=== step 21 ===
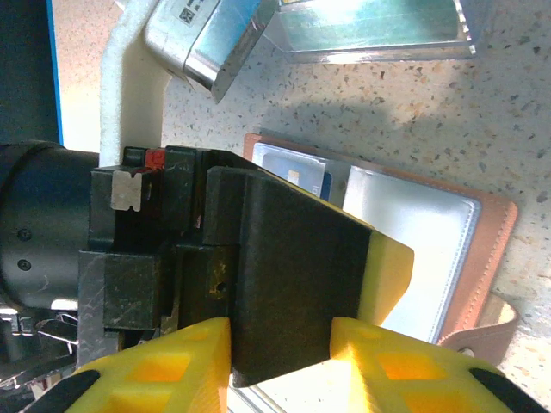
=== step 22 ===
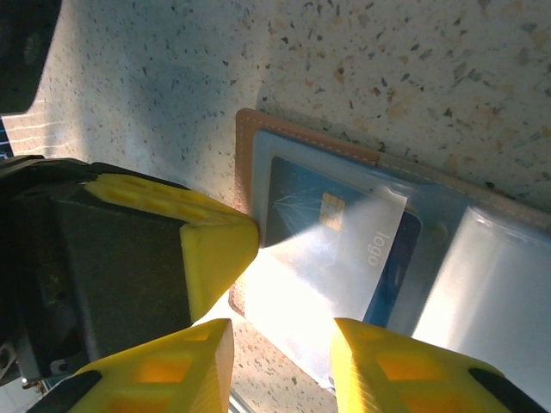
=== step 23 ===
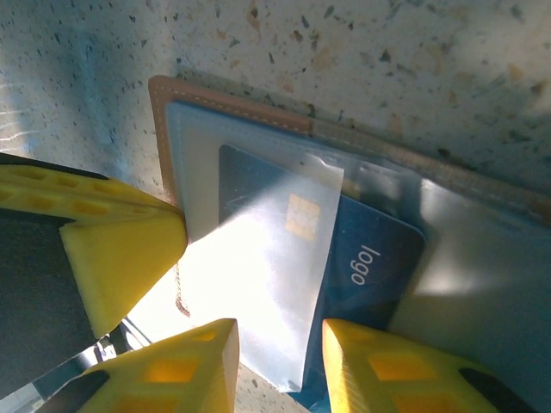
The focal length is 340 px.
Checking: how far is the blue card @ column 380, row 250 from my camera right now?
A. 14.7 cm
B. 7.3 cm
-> B
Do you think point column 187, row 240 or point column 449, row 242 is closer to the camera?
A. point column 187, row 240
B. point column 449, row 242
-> B
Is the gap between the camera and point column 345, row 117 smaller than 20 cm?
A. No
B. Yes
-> B
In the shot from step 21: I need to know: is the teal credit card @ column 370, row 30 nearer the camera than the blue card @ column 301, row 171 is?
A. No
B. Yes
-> B
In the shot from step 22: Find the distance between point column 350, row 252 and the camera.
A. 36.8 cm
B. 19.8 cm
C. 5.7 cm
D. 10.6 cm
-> D
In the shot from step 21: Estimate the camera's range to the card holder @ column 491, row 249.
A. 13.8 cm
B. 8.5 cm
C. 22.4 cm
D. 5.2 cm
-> A
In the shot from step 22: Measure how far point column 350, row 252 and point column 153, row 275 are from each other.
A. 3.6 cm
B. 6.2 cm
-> B
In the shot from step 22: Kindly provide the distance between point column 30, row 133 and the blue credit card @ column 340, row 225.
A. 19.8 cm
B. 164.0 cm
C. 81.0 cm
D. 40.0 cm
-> D
